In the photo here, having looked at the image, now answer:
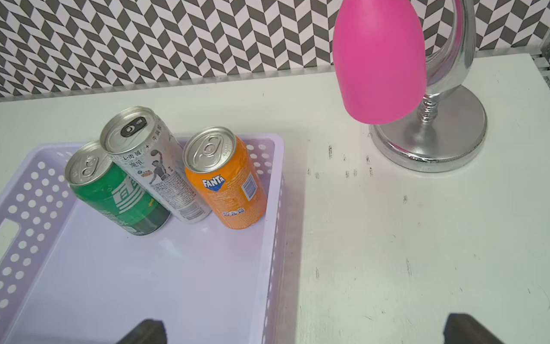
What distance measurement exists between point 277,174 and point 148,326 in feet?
0.719

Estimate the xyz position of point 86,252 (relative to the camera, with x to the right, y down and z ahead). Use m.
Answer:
(-0.241, 0.097, 0.387)

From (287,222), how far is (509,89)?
36.9 cm

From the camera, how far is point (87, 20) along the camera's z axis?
0.486 m

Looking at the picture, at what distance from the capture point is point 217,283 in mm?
333

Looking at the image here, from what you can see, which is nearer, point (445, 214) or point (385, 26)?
point (385, 26)

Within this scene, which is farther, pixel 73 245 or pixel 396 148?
pixel 73 245

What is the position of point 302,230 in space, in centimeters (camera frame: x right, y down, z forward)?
(3.5, 6.6, 34.9)

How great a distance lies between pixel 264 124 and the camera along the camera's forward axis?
44.7 centimetres

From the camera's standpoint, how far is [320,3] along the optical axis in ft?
1.418

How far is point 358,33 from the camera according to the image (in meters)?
0.219

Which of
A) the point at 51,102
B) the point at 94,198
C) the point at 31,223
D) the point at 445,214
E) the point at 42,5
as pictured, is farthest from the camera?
the point at 51,102

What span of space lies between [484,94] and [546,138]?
9.4 cm

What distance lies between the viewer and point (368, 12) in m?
0.209

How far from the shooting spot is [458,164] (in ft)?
1.137

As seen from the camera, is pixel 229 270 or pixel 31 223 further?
pixel 31 223

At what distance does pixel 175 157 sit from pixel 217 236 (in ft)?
0.364

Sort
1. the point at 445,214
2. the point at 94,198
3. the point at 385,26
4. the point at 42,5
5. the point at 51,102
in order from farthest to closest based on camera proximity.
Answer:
the point at 51,102
the point at 42,5
the point at 445,214
the point at 94,198
the point at 385,26

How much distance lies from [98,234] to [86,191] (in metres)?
0.127

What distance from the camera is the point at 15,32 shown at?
516mm

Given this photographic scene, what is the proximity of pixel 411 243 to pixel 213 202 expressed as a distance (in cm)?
22.1

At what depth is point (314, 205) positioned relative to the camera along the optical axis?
1.193 feet

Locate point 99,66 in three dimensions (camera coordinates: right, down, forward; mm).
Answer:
(-329, -187, 555)
